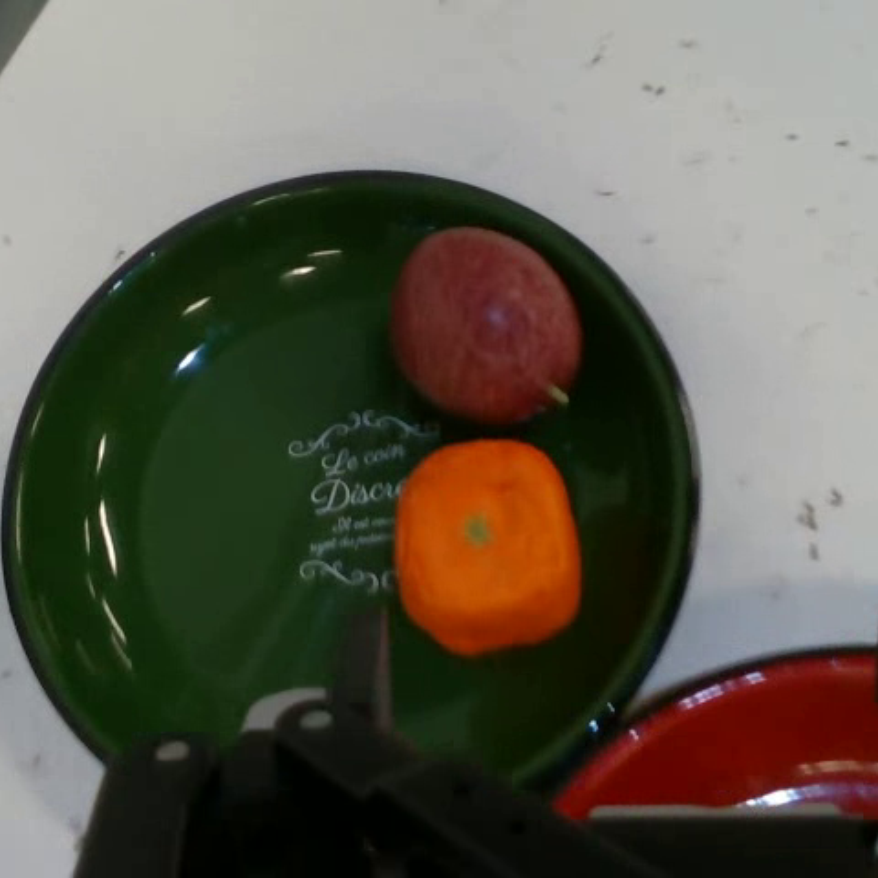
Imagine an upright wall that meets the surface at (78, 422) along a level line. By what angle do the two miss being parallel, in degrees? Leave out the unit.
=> 33
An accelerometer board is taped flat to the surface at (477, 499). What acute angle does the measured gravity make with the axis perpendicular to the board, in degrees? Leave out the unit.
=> 1
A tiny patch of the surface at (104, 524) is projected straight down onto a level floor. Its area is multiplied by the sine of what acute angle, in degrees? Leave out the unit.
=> 61
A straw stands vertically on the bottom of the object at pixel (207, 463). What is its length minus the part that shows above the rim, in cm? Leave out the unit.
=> 3
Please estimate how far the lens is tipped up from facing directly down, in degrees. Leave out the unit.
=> 21
